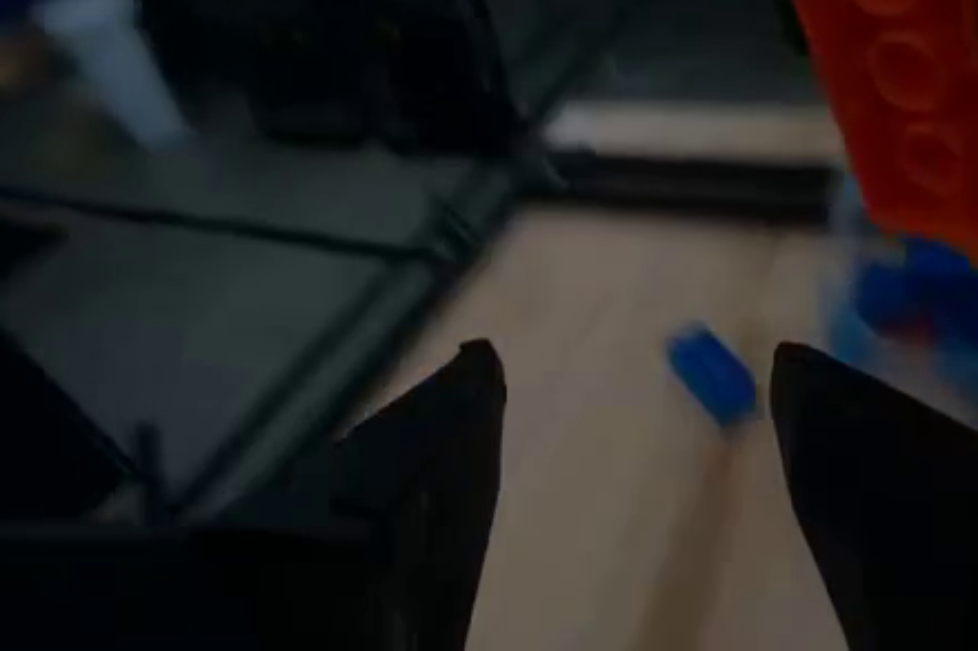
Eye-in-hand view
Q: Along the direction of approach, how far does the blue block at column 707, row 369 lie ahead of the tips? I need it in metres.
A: about 0.312 metres
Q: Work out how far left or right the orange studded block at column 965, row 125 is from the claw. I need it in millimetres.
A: right: 44 millimetres
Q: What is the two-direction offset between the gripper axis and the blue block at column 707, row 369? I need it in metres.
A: right: 0.069 metres, down: 0.170 metres
